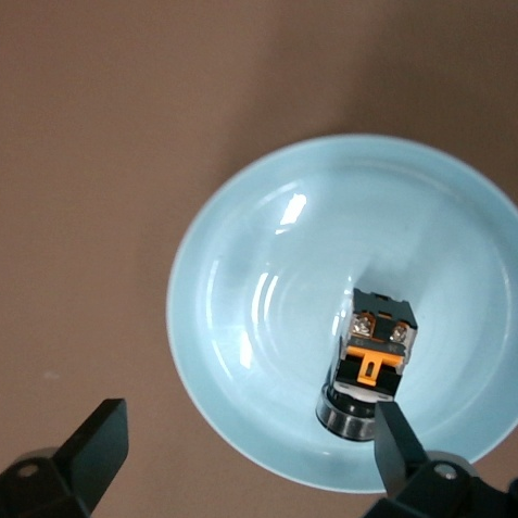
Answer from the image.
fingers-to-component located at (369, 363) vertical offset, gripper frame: up 1.5 cm
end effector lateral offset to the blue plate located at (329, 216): right 3.5 cm
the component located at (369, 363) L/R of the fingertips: right
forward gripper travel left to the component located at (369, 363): 2.8 cm
